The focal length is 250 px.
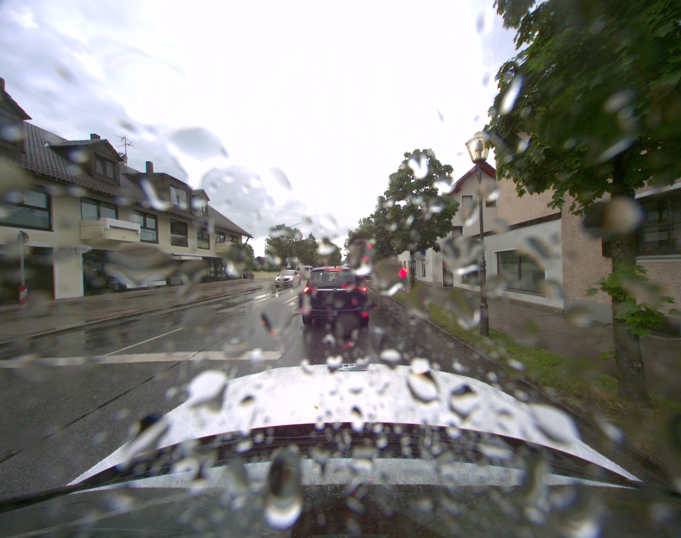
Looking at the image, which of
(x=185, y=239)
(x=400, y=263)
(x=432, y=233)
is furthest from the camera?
(x=400, y=263)

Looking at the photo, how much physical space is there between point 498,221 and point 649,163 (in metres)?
16.2

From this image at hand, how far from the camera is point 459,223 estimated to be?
2005 centimetres

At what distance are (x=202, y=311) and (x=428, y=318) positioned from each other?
8.68 metres

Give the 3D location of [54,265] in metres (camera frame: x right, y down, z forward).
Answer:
(-14.54, -0.08, 12.75)

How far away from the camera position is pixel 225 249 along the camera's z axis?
27448mm

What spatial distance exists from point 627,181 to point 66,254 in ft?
66.5

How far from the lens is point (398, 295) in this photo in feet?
43.7

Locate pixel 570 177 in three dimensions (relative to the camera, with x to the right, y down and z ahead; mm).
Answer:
(2550, -1000, 2883)

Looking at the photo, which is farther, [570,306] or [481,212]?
[570,306]

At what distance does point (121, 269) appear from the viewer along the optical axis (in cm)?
1650

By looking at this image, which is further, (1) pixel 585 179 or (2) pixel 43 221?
(2) pixel 43 221

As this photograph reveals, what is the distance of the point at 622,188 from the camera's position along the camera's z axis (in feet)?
8.01

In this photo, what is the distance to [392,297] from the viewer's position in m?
12.8

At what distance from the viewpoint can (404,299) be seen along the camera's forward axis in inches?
456

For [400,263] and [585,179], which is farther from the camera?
[400,263]

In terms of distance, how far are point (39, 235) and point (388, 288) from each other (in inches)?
782

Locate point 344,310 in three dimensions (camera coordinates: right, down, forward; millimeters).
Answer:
(-34, 1051, 6295)

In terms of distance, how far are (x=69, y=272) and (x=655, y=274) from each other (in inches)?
878

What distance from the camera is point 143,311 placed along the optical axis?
412 inches

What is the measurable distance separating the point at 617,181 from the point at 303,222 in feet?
157

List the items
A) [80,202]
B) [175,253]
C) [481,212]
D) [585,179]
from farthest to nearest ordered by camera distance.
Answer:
[175,253], [80,202], [481,212], [585,179]

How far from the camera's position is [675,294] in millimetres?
4784
